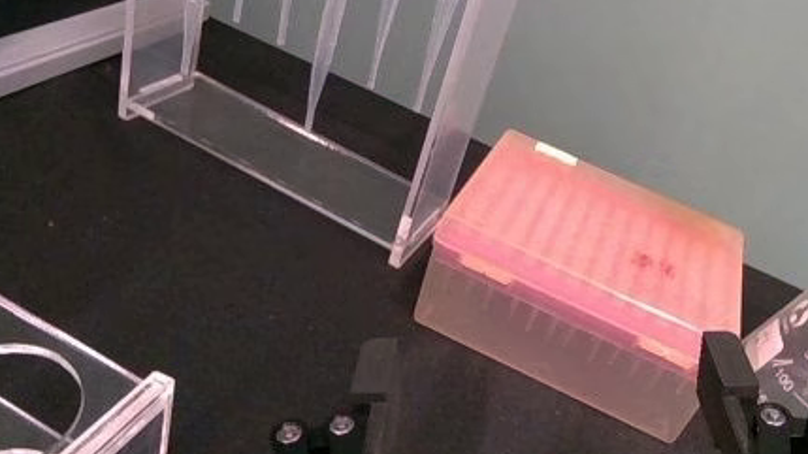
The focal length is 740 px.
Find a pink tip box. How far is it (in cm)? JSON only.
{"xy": [590, 281], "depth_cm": 26.2}
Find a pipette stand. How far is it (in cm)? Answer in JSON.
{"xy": [326, 176], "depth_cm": 34.9}
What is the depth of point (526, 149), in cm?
32.7
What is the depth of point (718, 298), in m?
0.28
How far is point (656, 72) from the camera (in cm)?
67.3
